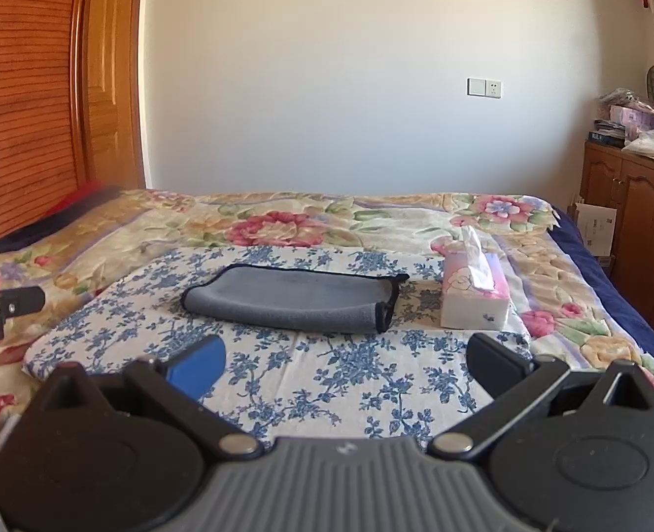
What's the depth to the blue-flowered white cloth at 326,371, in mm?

Approx. 396 millimeters.

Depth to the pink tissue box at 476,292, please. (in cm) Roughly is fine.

Approx. 44 centimeters.

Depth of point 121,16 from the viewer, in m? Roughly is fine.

Approx. 1.47 meters.

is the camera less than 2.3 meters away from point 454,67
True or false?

True.

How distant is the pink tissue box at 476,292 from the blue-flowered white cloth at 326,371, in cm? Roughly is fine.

Approx. 21 centimeters.

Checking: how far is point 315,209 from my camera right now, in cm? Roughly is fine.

Approx. 104 centimeters.

